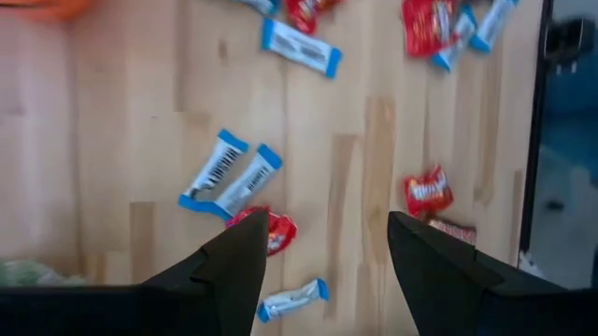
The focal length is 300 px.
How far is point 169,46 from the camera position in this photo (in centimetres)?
30.8

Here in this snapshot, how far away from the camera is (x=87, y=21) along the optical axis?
28.6 centimetres

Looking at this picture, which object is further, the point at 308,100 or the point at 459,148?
the point at 459,148

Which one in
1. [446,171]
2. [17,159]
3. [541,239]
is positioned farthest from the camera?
[541,239]

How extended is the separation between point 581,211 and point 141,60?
67.1 centimetres

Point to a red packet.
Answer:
[271, 229]

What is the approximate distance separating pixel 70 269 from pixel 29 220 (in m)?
0.06

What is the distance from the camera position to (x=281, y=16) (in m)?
0.33

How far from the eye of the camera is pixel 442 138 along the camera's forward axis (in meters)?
0.41

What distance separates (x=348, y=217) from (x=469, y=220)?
0.623 ft

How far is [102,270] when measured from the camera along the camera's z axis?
0.31 metres

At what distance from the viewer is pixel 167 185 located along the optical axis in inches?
12.57

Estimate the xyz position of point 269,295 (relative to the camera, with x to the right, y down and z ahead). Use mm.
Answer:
(-38, 149, 360)

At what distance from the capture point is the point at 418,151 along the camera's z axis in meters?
0.40

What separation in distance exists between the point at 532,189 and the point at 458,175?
14.3cm

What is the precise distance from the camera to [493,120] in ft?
1.40

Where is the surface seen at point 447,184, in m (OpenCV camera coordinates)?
(0.192, 0.018, 0.398)

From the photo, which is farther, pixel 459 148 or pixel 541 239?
pixel 541 239
